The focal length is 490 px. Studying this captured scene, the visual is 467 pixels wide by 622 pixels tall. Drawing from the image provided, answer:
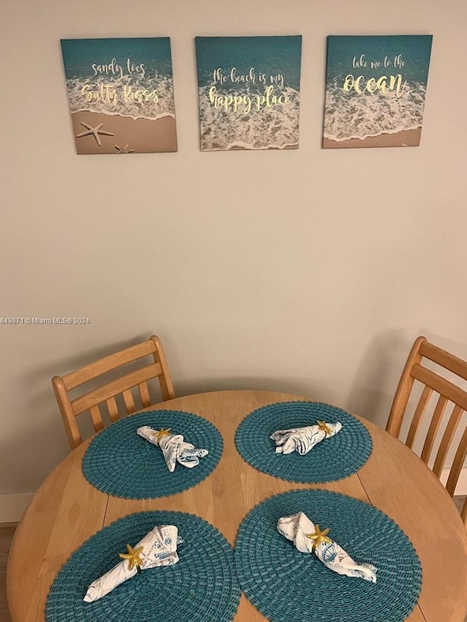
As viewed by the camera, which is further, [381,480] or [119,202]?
[119,202]

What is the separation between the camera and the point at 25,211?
176 centimetres

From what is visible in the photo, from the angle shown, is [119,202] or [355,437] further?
[119,202]

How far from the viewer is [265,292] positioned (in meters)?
1.91

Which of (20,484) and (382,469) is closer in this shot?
(382,469)

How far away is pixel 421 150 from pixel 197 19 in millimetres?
874

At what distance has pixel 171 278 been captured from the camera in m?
1.87

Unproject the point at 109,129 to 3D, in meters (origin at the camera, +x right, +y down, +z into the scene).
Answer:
(-0.41, -0.61, 1.67)

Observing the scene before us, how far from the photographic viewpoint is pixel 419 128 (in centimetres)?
172

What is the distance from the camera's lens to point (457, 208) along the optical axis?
184cm

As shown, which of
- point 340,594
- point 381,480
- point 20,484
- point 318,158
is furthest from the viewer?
point 20,484

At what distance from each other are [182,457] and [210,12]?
1370mm

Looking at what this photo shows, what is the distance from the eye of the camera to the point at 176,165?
173 centimetres

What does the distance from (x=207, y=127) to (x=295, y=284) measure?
65 cm

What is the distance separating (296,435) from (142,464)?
45cm

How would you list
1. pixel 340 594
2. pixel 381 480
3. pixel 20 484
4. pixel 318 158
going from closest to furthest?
1. pixel 340 594
2. pixel 381 480
3. pixel 318 158
4. pixel 20 484

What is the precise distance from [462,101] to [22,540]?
6.20 ft

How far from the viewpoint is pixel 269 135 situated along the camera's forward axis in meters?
1.70

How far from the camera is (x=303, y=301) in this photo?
193 centimetres

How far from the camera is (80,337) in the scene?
1.95 metres

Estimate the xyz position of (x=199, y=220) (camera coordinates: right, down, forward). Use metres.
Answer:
(-0.12, -0.33, 1.80)

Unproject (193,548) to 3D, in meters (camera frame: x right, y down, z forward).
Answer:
(-0.09, 0.54, 1.11)

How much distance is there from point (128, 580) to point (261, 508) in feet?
1.17
